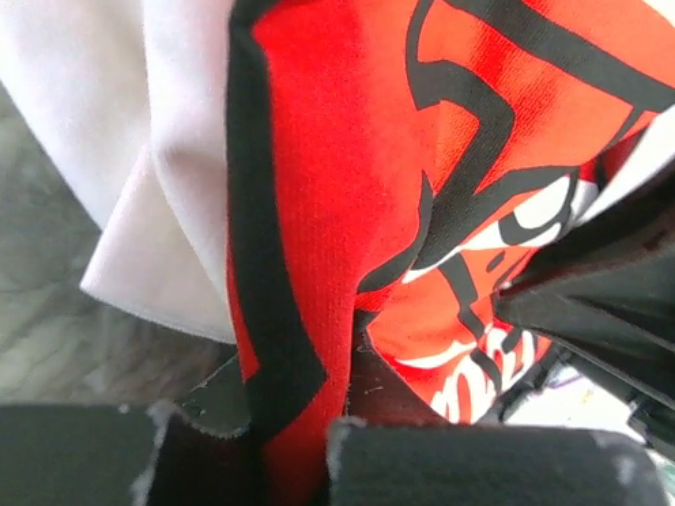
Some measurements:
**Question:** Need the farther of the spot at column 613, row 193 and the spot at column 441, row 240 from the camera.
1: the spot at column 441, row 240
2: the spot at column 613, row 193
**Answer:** 2

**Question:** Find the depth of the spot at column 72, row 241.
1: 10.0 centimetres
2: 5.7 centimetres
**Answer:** 1

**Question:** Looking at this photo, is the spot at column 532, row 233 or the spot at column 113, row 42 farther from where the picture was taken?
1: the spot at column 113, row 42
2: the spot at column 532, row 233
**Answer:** 2

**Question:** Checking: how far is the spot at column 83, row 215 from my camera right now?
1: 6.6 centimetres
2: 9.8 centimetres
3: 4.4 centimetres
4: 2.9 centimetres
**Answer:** 2

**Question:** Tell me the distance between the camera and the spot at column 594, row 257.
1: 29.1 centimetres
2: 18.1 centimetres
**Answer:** 2

